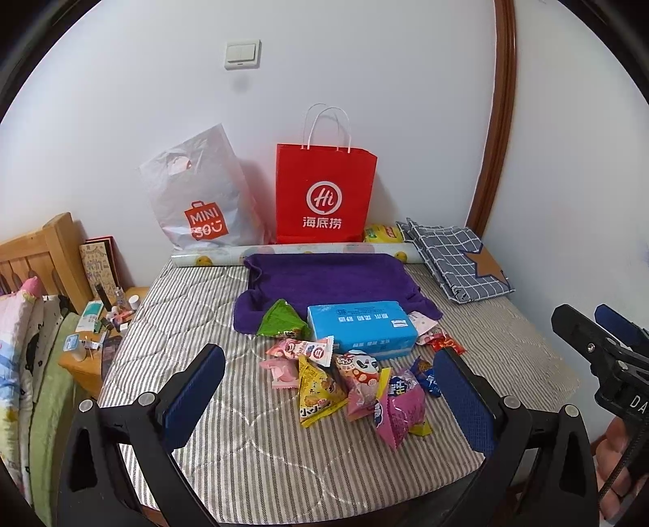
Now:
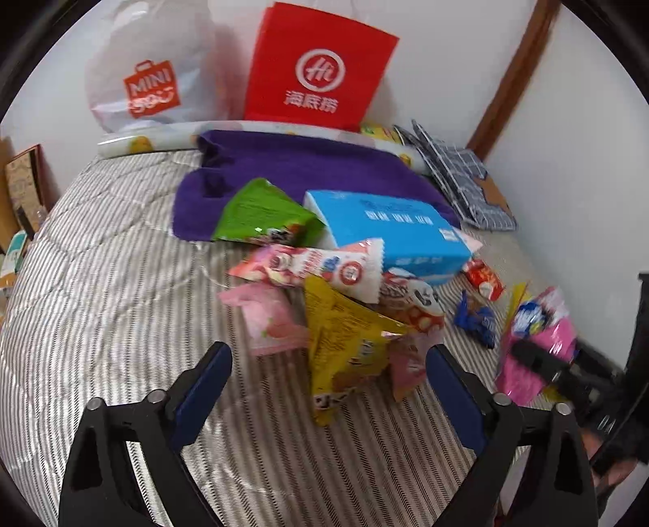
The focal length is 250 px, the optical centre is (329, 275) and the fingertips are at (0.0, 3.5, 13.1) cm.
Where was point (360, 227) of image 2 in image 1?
[331, 328]
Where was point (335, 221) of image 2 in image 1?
[318, 325]
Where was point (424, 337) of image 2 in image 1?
[364, 385]
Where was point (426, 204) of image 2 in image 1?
[391, 301]
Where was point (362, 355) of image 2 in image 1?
[313, 387]
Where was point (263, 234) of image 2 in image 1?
[281, 333]
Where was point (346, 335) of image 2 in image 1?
[308, 379]
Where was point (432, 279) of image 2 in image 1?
[392, 353]
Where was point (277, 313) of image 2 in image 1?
[285, 371]
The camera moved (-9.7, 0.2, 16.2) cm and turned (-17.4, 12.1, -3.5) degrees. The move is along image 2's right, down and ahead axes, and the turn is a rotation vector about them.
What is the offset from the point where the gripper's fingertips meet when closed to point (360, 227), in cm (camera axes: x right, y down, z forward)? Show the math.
Same point in image 1: (331, 328)
Lens distortion: small
Corrected for the turn = (331, 328) rotated by (17.4, -12.1, 3.5) degrees = (277, 250)
Disparity in x = 277 - 360 = -83 px
Pixels from centre = 277 - 329 = -52 px
Depth = (focal length * move right - pixels from centre * move ahead) / disparity = (250 * (-9.7) - (-52) * 16.2) / (-83) = (-2425 - (-842.4)) / (-83) = -1582.6 / (-83) = 19.1 cm
Right of the camera = (x - centre x) * depth / focal length = (360 - 329) * 19.1 / 250 = 2.4 cm
Down from the camera = (y - centre y) * depth / focal length = (227 - 275) * 19.1 / 250 = -3.7 cm
From the fingertips = (right, down, depth) - fingertips = (2.4, -3.7, 19.1) - (0.0, 3.5, 13.1) = (2.4, -7.2, 6.0) cm
Between the fingers? no
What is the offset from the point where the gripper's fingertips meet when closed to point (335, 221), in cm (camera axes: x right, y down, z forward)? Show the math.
Same point in image 1: (318, 325)
Lens distortion: small
Corrected for the turn = (318, 325) rotated by (17.4, -12.1, 3.5) degrees = (263, 246)
Disparity in x = 263 - 335 = -72 px
Pixels from centre = 263 - 329 = -66 px
Depth = (focal length * move right - pixels from centre * move ahead) / disparity = (250 * (-9.7) - (-66) * 16.2) / (-72) = (-2425 - (-1069.2)) / (-72) = -1355.8 / (-72) = 18.8 cm
Right of the camera = (x - centre x) * depth / focal length = (335 - 329) * 18.8 / 250 = 0.5 cm
Down from the camera = (y - centre y) * depth / focal length = (221 - 275) * 18.8 / 250 = -4.1 cm
From the fingertips = (right, down, depth) - fingertips = (0.5, -4.1, 18.8) - (0.0, 3.5, 13.1) = (0.5, -7.6, 5.7) cm
Between the fingers? no
